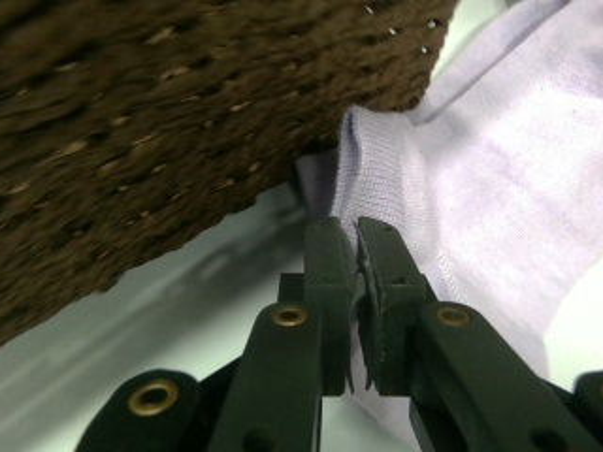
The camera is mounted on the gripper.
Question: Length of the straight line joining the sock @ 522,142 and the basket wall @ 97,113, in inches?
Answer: It comes to 5.2 in.

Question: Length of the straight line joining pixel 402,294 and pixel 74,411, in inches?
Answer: It comes to 4.1 in.

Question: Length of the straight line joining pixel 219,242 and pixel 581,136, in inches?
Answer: It comes to 5.1 in.

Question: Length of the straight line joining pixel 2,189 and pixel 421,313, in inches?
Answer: It comes to 3.4 in.

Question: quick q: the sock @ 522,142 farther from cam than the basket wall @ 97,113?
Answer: yep

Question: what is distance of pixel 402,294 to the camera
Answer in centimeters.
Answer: The depth is 7.5 cm.

